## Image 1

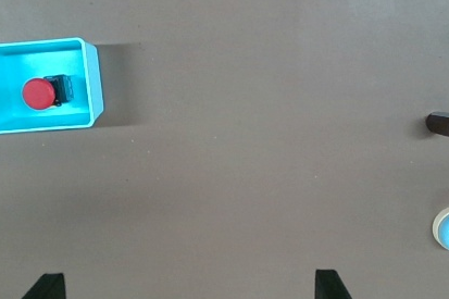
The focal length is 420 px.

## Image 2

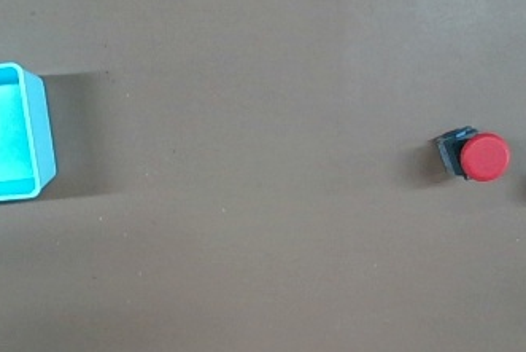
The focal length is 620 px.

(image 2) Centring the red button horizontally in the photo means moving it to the left.
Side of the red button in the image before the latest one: left.
